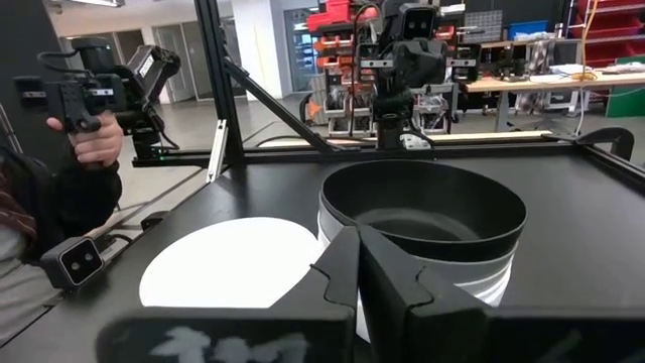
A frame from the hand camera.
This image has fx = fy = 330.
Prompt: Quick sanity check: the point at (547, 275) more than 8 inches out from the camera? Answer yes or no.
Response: yes

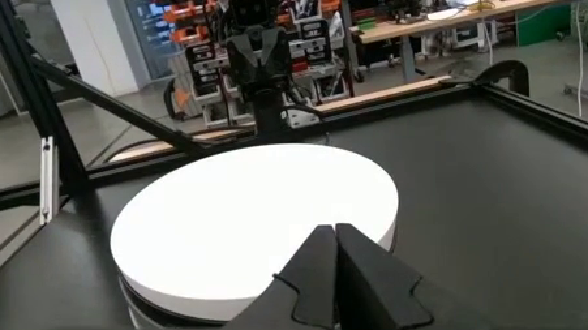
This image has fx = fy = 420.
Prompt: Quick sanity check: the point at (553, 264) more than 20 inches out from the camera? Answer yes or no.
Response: no

